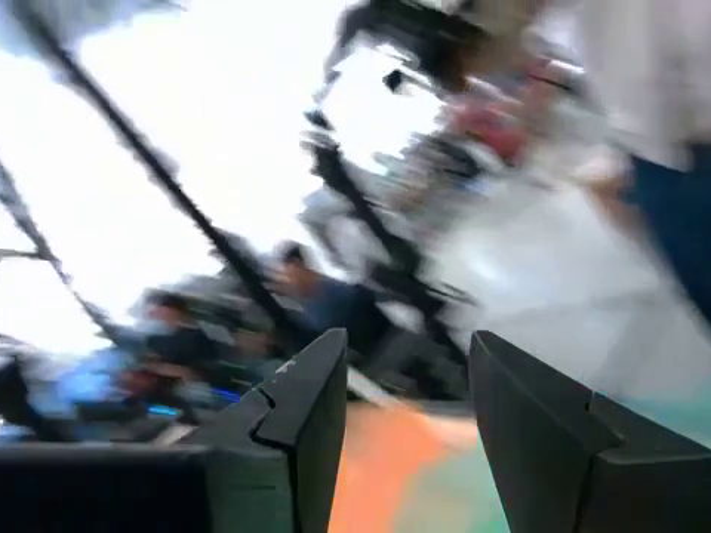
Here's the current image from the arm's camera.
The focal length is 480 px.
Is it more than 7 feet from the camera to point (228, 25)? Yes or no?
Yes.

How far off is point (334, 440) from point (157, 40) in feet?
10.8 feet.

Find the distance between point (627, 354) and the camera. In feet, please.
6.5 feet.

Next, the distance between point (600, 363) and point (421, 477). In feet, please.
6.1 feet.

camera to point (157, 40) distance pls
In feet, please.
9.3 feet.

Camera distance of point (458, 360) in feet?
3.1 feet.

